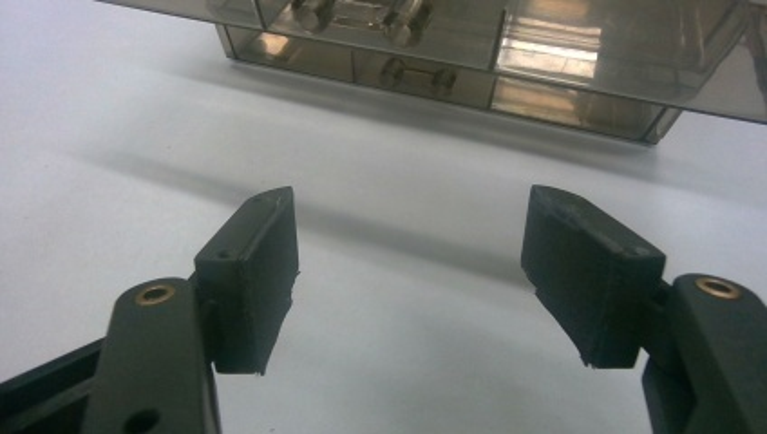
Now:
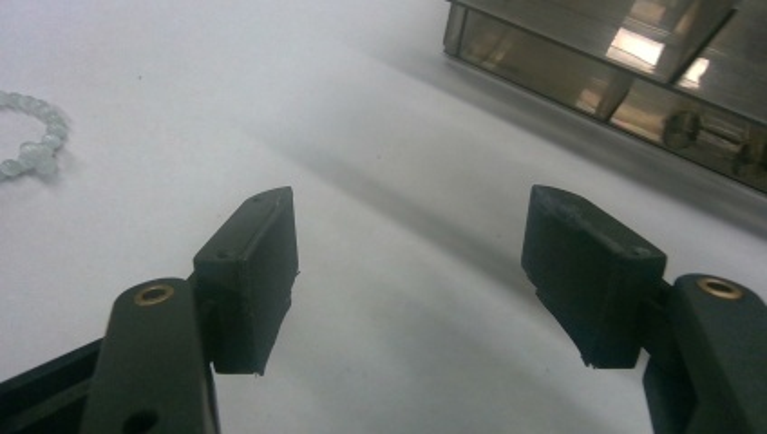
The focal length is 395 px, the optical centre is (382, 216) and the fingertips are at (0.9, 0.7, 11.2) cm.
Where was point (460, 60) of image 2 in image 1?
[244, 62]
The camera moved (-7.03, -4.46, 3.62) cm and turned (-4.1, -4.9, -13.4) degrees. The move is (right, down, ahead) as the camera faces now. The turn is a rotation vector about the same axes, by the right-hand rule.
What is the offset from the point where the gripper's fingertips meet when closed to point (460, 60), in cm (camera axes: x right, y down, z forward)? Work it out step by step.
Match in image 1: (244, 62)
Lens distortion: small
Corrected for the turn = (244, 62) rotated by (4.1, 4.9, 13.4) degrees = (319, 8)
Shift in x = 319 - 460 = -141 px
Pixels from centre = 319 - 382 = -63 px
Depth = (focal length · move right - pixels from centre · move ahead) / shift = (395 · (-7.03) - (-63) · 3.62) / (-141) = (-2776.85 - (-228.06)) / (-141) = -2548.79 / (-141) = 18.1 cm
Right of the camera = (x - centre x) · depth / focal length = (460 - 382) · 18.1 / 395 = 3.6 cm
Down from the camera = (y - centre y) · depth / focal length = (60 - 216) · 18.1 / 395 = -7.1 cm
Offset = (right, down, depth) - fingertips = (3.6, -7.1, 18.1) - (0.9, 0.7, 11.2) = (2.7, -7.8, 6.9) cm
Would closing now pinch that exact spot? no
